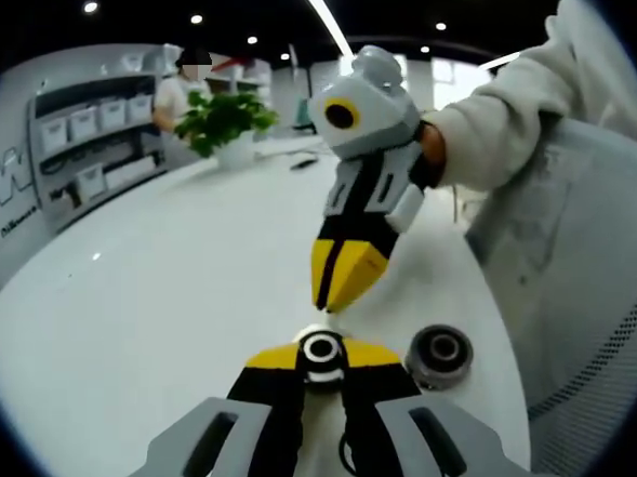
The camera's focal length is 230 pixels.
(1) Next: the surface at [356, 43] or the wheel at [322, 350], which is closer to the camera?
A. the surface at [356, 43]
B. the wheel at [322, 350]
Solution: B
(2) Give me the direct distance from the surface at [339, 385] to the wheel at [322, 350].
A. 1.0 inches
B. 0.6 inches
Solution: A
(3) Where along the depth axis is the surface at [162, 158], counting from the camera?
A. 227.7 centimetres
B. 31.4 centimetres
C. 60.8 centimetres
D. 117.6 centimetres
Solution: A
